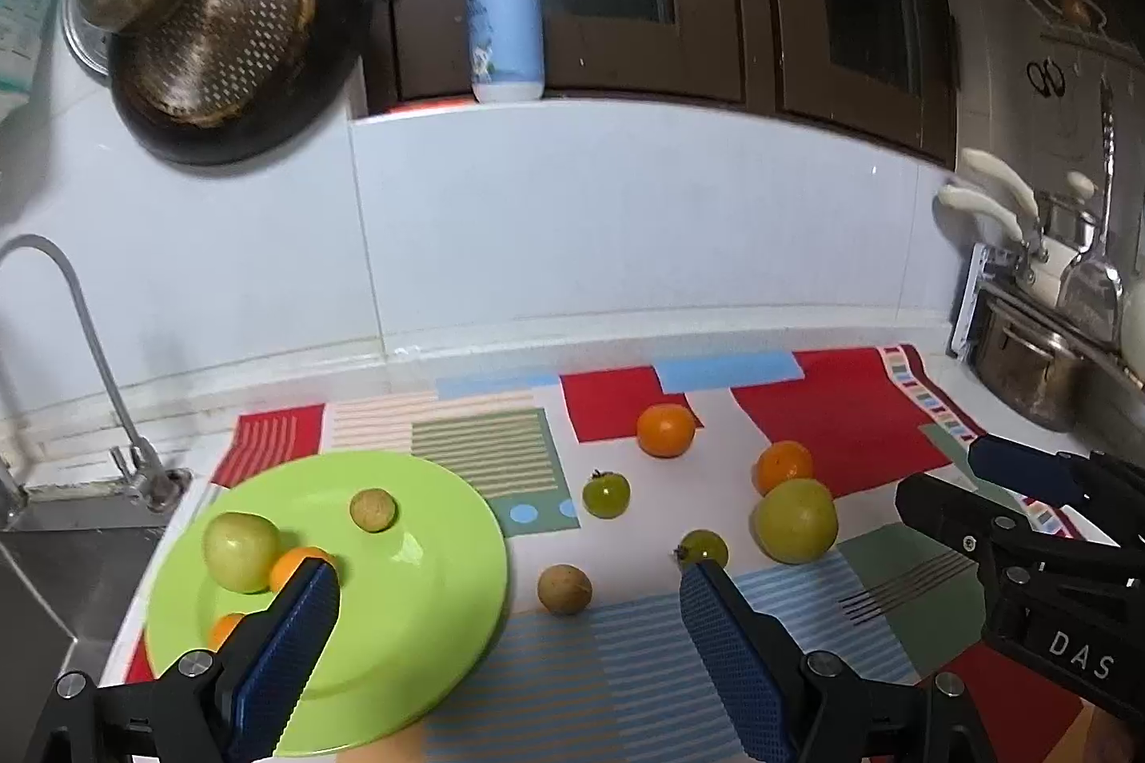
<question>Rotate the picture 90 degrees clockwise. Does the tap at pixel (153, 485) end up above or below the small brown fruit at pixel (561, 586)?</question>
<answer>Above.</answer>
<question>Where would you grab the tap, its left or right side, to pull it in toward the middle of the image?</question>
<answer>Right.</answer>
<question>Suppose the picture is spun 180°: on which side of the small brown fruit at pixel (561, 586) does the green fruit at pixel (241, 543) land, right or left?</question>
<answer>Right.</answer>
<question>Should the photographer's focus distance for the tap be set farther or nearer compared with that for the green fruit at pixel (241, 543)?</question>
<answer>Farther.</answer>
